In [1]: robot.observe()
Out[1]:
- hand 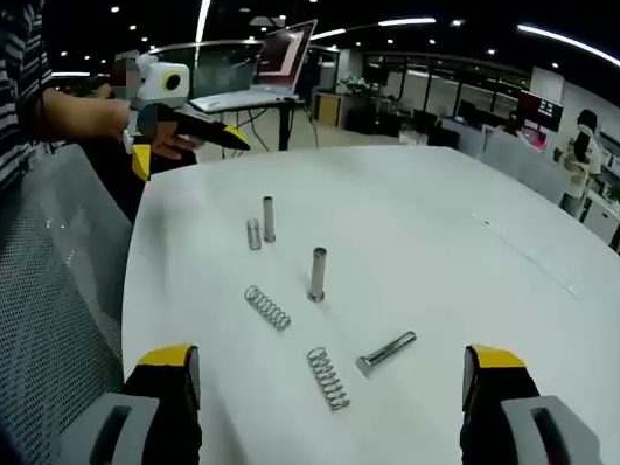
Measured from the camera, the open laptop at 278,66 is 0.641 metres away.
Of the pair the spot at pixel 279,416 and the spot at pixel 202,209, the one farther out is the spot at pixel 202,209.
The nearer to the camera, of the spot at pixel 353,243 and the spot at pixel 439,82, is the spot at pixel 353,243.
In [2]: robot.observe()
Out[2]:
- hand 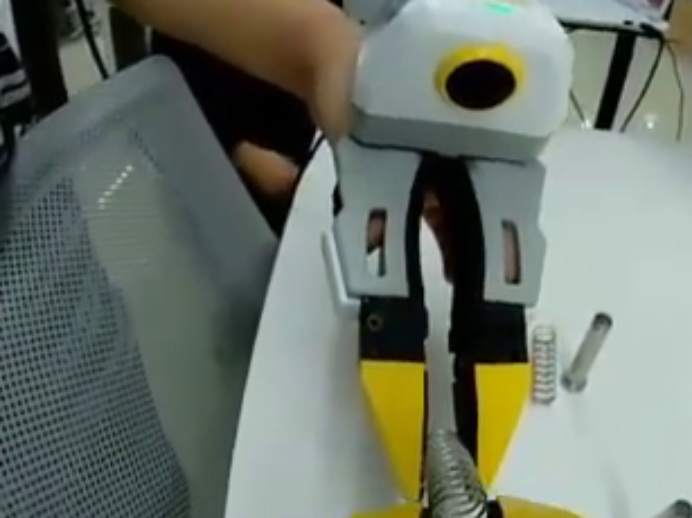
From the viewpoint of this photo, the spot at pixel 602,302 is 0.308 metres away.
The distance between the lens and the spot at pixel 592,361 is 0.237 metres.
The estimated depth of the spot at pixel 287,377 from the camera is 0.279 metres.
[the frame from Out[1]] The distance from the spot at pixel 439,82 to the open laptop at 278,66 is 4.859 metres.
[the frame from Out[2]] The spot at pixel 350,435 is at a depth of 0.247 metres.
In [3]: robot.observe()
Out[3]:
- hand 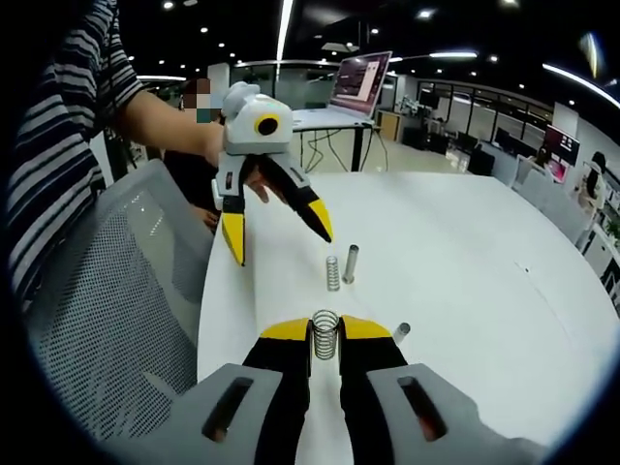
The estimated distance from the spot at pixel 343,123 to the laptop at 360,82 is 0.202 metres.
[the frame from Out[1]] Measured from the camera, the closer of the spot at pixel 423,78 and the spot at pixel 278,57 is the spot at pixel 278,57.
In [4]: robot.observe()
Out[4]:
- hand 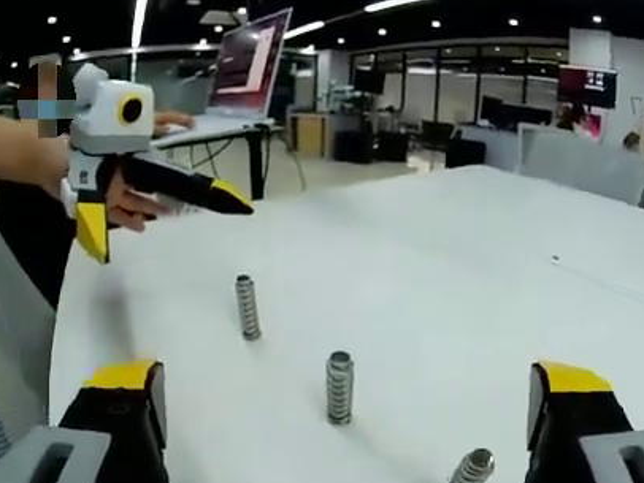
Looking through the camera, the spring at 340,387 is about 0.187 metres away.
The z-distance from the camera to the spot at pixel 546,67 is 3.475 metres.
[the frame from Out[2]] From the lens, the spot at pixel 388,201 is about 0.169 metres away.
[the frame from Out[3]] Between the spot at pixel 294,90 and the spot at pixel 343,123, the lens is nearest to the spot at pixel 343,123.
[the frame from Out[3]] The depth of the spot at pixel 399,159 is 3.327 metres.
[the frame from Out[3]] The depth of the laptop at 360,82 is 0.547 metres.
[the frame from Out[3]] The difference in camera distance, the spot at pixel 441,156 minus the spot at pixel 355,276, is 3.749 metres.
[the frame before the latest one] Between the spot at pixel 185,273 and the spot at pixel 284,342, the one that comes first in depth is the spot at pixel 284,342.
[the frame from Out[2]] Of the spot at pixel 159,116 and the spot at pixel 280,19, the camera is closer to the spot at pixel 280,19.
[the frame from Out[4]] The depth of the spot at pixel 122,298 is 0.323 metres.
